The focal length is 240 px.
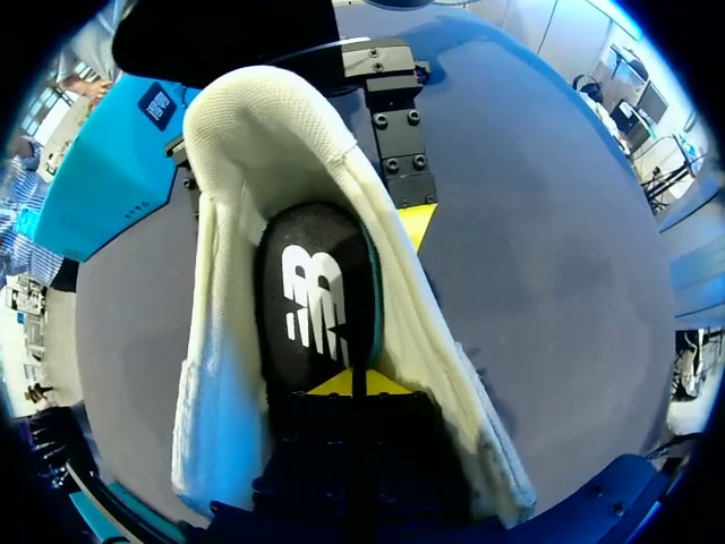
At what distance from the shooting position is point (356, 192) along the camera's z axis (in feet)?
0.204

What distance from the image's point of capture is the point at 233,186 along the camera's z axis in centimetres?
7.2

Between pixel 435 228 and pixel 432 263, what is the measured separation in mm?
25

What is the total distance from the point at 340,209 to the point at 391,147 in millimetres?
39

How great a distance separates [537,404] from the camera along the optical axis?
0.118 metres

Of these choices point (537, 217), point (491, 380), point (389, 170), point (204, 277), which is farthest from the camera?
point (537, 217)

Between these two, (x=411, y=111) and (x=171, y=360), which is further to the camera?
(x=171, y=360)

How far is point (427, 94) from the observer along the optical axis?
186 mm

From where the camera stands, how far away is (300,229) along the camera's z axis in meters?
0.111

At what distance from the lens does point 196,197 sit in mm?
98

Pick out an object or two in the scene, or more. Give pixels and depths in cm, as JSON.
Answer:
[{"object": "padded collar", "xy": [228, 227], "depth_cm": 7.4}, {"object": "black insole", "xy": [312, 295], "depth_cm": 10.7}]

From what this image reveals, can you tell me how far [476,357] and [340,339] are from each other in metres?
0.089

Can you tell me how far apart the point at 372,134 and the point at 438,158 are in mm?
59

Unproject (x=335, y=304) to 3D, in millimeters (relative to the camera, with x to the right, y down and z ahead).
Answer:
(-11, 12, 107)

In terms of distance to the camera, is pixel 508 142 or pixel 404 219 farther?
pixel 508 142

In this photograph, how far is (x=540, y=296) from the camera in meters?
0.135

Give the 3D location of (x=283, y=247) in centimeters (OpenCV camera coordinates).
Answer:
(-3.6, -1.4, 10.9)

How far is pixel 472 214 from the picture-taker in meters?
0.153
